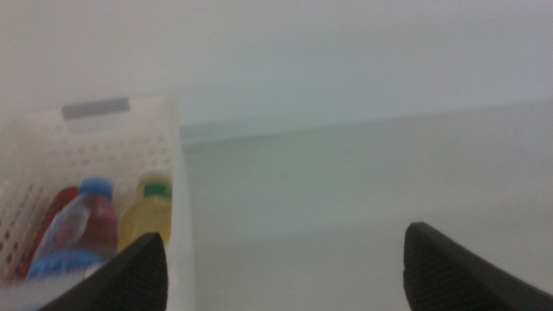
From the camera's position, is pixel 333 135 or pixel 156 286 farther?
pixel 333 135

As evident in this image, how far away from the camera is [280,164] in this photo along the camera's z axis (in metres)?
0.617

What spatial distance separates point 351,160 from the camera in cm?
61.3

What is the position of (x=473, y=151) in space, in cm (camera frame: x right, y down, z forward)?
(30.6, -0.6, 61.1)

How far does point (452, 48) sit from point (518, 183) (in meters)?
0.217

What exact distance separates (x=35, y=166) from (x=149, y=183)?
13.0 centimetres

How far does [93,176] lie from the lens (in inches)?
18.74

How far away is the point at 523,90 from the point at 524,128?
0.063 meters

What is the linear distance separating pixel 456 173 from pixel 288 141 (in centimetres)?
25.7

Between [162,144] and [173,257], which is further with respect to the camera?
[162,144]

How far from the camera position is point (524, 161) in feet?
1.903

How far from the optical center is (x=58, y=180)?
0.469 metres

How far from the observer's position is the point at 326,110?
62.4cm

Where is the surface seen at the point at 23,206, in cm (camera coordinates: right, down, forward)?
(-27.0, 5.4, 42.1)

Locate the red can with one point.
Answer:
[53,215]

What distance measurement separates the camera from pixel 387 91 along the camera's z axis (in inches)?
24.33

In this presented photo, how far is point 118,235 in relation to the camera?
0.389 metres

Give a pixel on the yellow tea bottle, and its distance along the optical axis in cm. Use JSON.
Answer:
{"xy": [149, 215], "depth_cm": 40.5}

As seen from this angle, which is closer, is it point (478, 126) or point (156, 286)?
point (156, 286)
